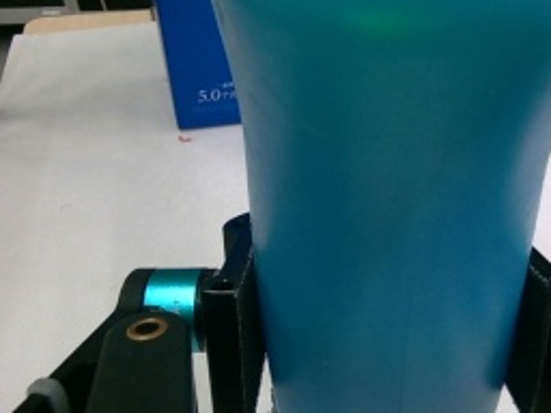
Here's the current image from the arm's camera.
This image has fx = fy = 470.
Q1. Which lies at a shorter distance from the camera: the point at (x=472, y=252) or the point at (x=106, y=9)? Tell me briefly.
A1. That's the point at (x=472, y=252).

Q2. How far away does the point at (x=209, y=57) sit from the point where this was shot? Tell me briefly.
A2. The camera is 13.8 inches from the point at (x=209, y=57).

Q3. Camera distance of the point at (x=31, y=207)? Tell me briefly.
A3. It's roughly 13.0 inches from the lens.

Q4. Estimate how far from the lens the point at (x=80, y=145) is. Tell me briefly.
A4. 14.9 inches from the camera.

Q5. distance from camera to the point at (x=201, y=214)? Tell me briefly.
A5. About 12.8 inches.

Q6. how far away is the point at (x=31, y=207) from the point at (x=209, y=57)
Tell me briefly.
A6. approx 6.3 inches

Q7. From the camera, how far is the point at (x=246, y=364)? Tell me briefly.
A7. I'd estimate 3.1 inches.

